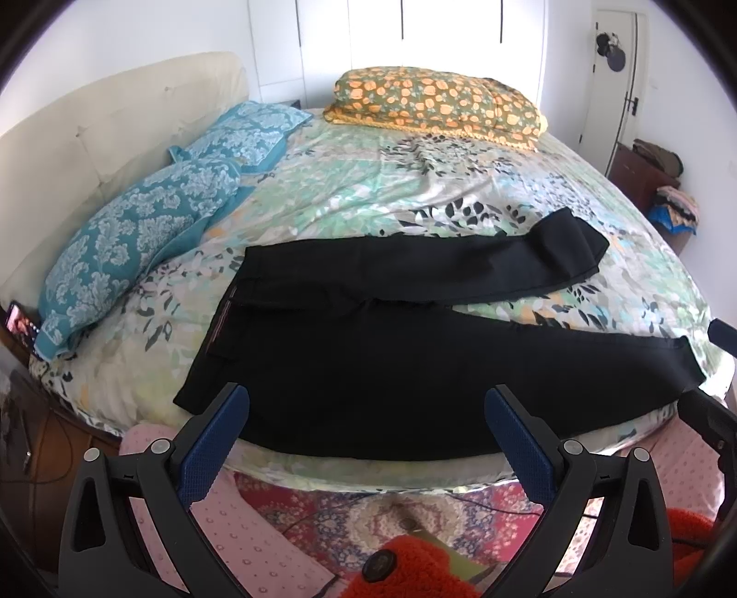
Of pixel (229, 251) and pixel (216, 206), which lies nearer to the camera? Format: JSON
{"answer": "pixel (229, 251)"}
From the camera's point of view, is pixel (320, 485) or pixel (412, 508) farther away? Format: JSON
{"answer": "pixel (412, 508)"}
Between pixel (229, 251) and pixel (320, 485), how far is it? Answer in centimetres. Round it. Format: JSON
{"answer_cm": 49}
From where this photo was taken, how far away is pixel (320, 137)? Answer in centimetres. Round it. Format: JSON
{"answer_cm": 104}
